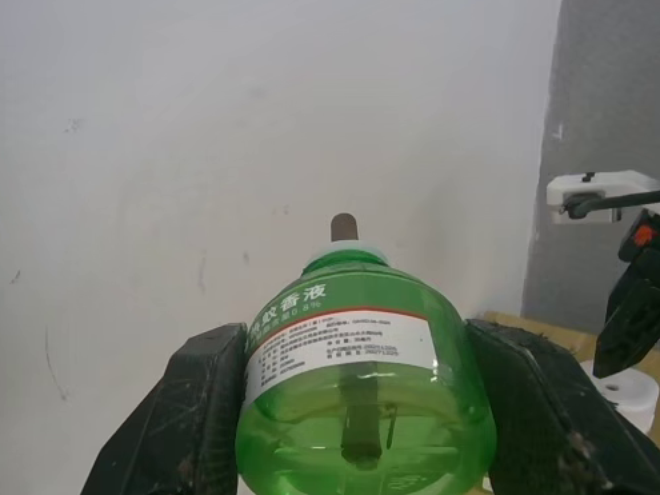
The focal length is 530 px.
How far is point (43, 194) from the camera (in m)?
0.212
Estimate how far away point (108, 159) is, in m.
0.231
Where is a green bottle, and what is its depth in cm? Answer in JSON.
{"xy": [368, 426], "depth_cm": 7.7}
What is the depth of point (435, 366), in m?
0.075
